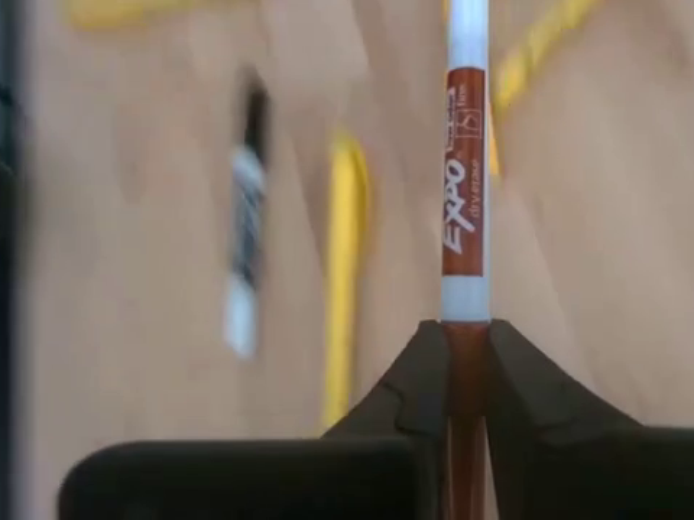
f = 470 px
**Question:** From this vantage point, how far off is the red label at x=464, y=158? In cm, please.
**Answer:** Maybe 10.7 centimeters.

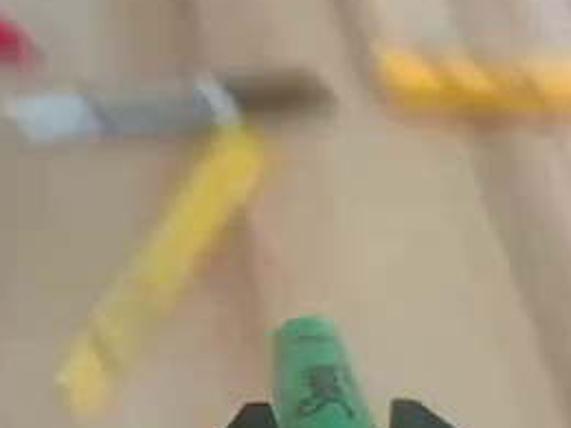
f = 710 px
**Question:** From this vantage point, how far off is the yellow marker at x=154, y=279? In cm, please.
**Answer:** Maybe 27.5 centimeters.

